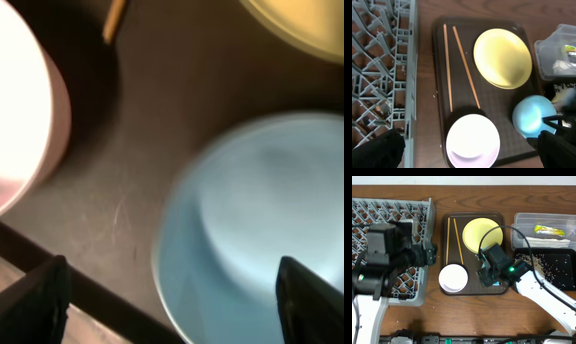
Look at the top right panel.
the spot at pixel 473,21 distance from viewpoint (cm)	45.0
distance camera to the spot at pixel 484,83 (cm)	41.1
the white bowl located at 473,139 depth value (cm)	36.3
